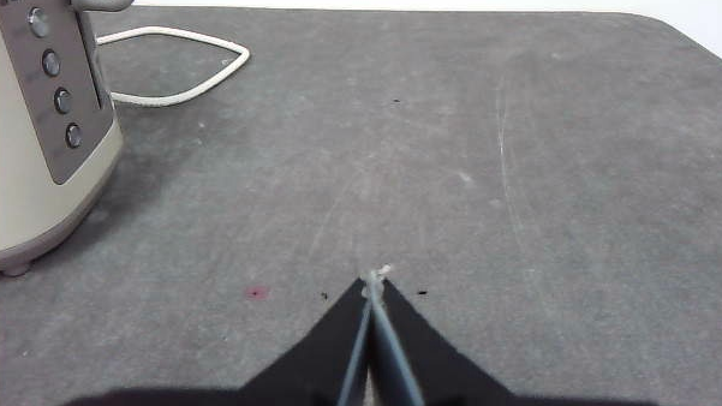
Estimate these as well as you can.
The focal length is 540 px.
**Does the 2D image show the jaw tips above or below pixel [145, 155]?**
The jaw tips appear below pixel [145, 155] in the 2D image.

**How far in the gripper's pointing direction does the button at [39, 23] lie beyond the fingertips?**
Still 15.8 cm.

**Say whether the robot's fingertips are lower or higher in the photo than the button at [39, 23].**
In the photo, the robot's fingertips appear lower than the button at [39, 23].

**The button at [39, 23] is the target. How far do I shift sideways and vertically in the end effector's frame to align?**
Move the gripper 16.4 cm to the left and 5.0 cm up.

